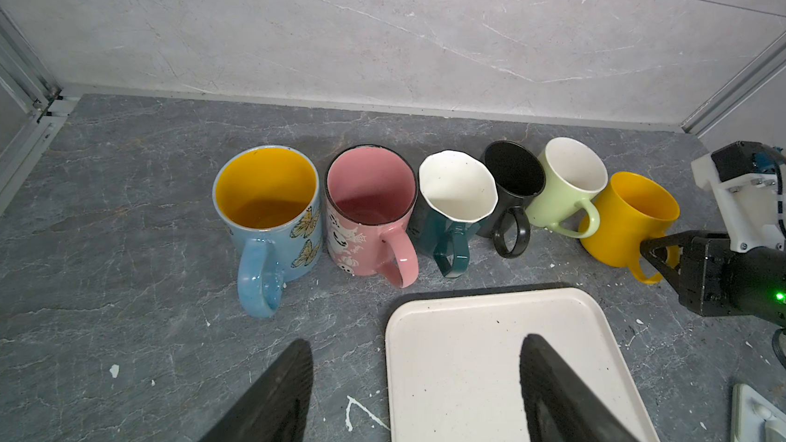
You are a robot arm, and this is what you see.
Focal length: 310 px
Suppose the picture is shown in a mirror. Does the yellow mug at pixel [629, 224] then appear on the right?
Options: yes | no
no
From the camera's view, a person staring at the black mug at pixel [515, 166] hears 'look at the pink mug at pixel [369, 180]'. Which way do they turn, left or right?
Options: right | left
left
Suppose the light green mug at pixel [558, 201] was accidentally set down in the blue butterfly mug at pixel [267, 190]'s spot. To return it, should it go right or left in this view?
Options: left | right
right
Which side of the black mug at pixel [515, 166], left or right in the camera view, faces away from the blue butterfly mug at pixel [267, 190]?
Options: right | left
right
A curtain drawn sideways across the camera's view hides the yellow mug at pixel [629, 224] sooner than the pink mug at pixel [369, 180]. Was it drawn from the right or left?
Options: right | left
right
